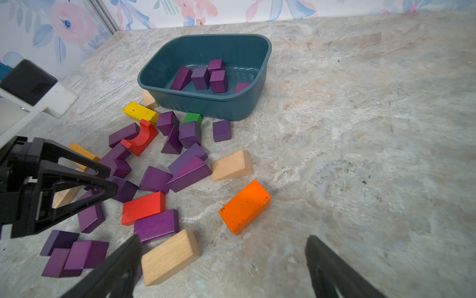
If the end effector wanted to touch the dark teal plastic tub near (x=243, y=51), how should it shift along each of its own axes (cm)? Go 3.1 cm to the right, 10.2 cm up and 33.5 cm forward.
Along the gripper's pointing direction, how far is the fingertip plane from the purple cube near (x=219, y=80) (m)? 0.308 m from the fingertips.
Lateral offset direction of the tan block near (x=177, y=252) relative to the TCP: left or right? My answer: left.
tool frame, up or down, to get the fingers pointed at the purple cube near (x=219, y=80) In the end effector's frame, the vertical direction toward the purple cube near (x=219, y=80) is up.
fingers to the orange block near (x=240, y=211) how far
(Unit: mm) 130 mm, roughly.
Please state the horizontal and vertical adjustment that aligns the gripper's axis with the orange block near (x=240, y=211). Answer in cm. The in-plane displacement from the gripper axis to the orange block near (x=240, y=211) amounts to 1.6 cm to the right and 8.0 cm down.
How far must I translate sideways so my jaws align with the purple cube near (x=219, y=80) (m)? It comes to 0.020 m to the left.
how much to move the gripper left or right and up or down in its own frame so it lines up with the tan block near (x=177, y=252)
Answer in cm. To center the tan block near (x=177, y=252) on the tool axis, the gripper moves 6.4 cm to the left and 11.6 cm down.
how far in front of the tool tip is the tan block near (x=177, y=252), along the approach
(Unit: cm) Approx. 7.1 cm.
